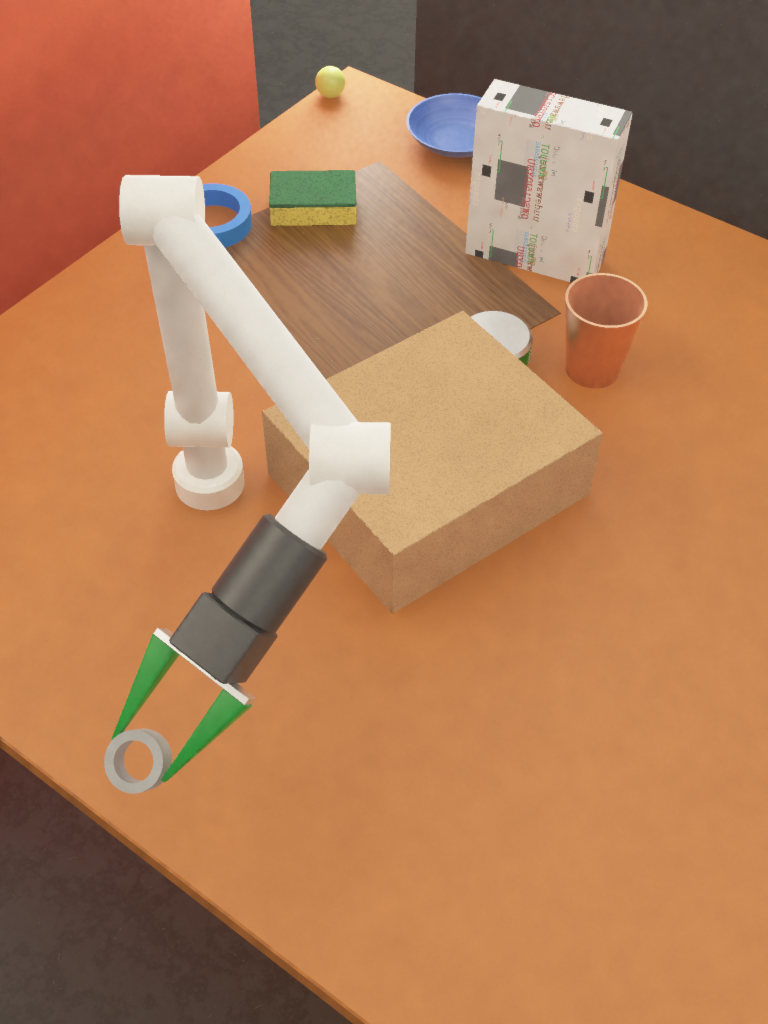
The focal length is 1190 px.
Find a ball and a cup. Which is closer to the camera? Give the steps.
Ball: at (330, 82), depth: about 167.3 cm
Cup: at (596, 343), depth: about 128.1 cm
Depths: 128.1 < 167.3
Closer: cup
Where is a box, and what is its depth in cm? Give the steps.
Location: (544, 180)
Endpoints: (524, 269), (557, 94)
Size in pixels = sqrt((557 - 524)^2 + (269 - 94)^2) = 178 px
Actual size: about 21.4 cm
Distance from the camera = focal length * actual size / size in pixels = 1190 * 21.4 / 178 = 143.1 cm
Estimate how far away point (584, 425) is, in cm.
117.9
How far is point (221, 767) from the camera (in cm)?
104.9
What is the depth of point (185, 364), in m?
1.081
